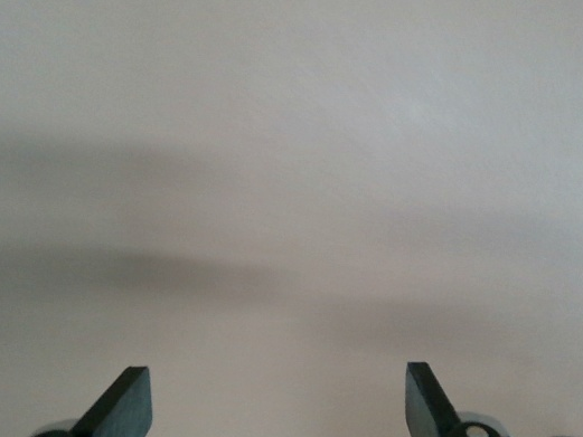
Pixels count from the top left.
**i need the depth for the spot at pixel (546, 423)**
395 mm

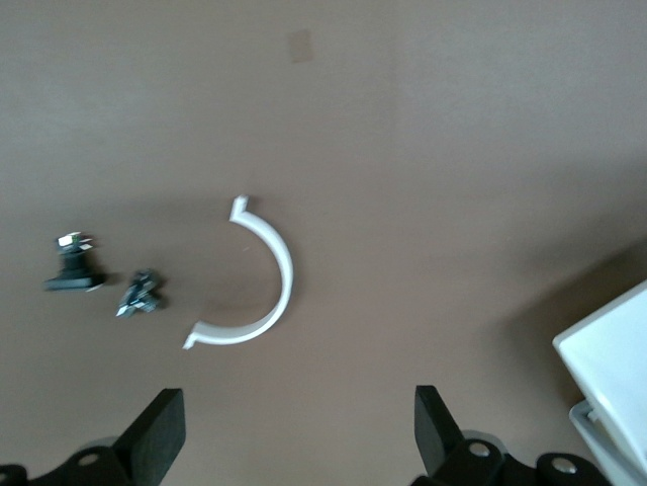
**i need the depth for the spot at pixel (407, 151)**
434 mm

